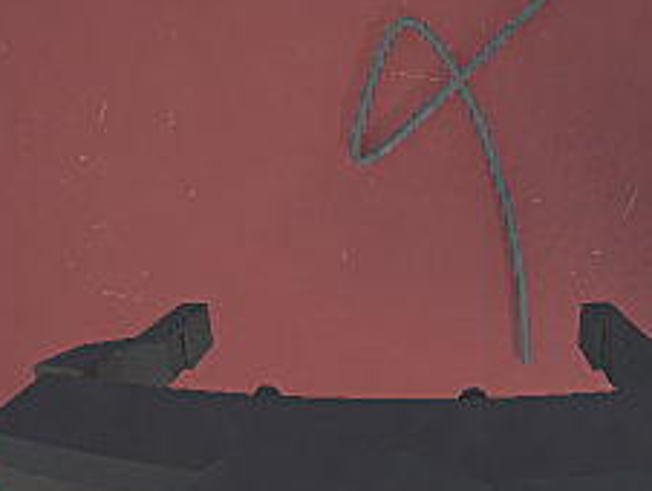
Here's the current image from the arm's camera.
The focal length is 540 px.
Depth of the surface at (428,145) from the viewer?
a: 8 inches
b: 5 inches
Answer: a
Depth estimate for the surface at (578,278), please.
a: 5 inches
b: 3 inches
c: 13 inches
d: 8 inches
Answer: d
Has the surface at (154,50) got more than 4 inches of space between it and the camera?
a: No
b: Yes
Answer: b
Find the distance between the surface at (177,137) and the camera.
a: 71 inches
b: 17 inches
c: 35 inches
d: 9 inches
Answer: d
In the actual world, the surface at (578,278) is how far from the surface at (468,62)?
a: 2 inches
b: 4 inches
Answer: b
What's the length of the vector from the surface at (428,145) to the surface at (154,50)?
a: 5 inches
b: 10 inches
Answer: a
